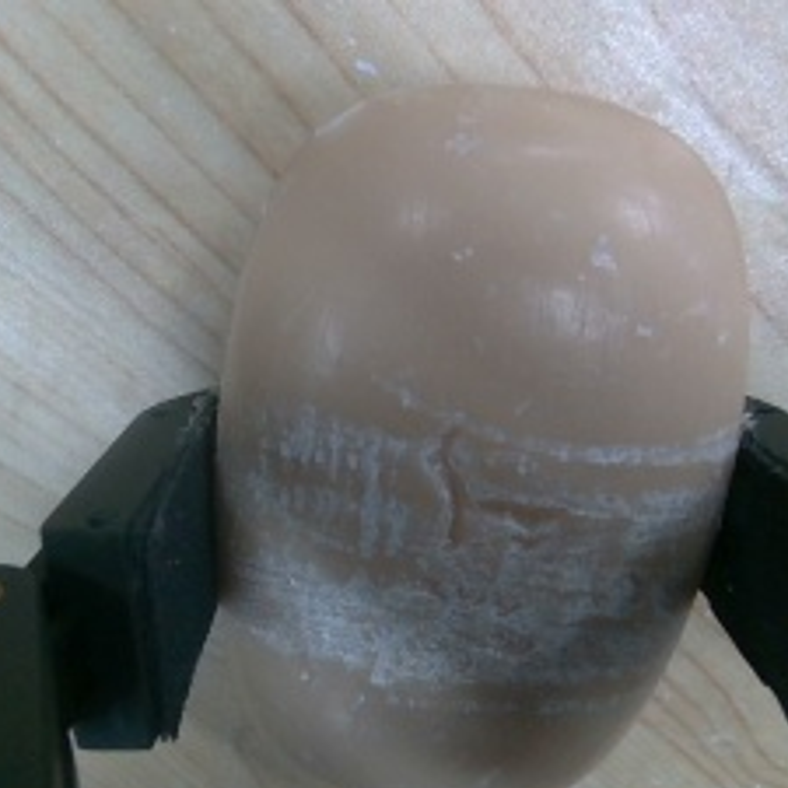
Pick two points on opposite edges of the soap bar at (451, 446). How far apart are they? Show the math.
True size ≈ 5.3 cm
Endpoints: (217, 417), (728, 481)
Apparent size = sqrt((728 - 217)^2 + (481 - 417)^2) = 515 px
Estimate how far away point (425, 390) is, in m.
0.068
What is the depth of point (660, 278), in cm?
6.8
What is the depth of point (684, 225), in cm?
6.9
